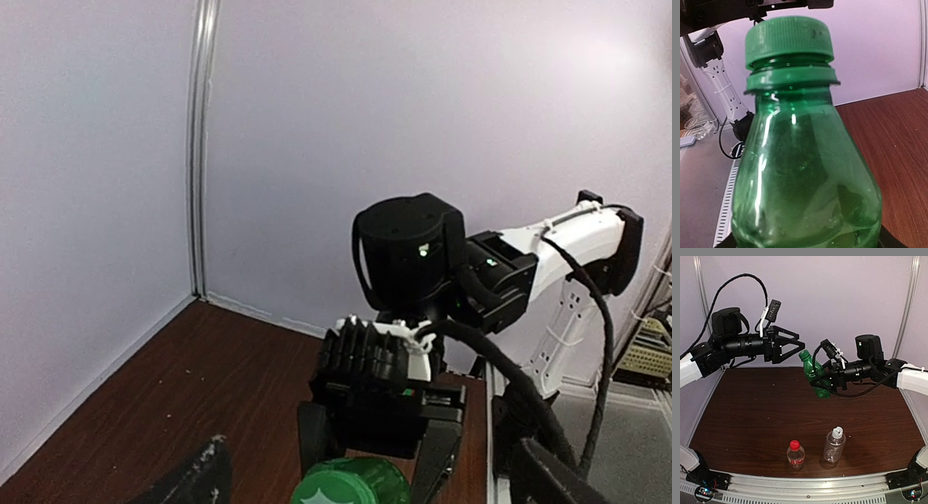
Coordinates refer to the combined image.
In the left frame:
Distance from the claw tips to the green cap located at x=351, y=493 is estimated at 36 millimetres.
